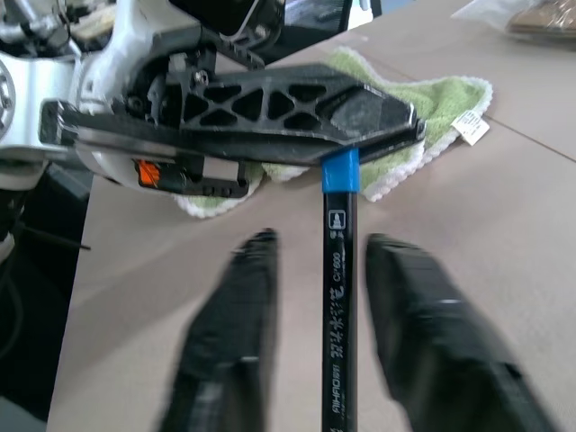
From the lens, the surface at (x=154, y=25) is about 140mm away.
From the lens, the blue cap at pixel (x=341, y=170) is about 98mm away.
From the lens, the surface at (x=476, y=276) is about 198mm away.
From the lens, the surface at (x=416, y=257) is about 80mm away.
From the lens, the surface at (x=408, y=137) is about 95mm away.
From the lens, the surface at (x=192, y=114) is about 122mm away.
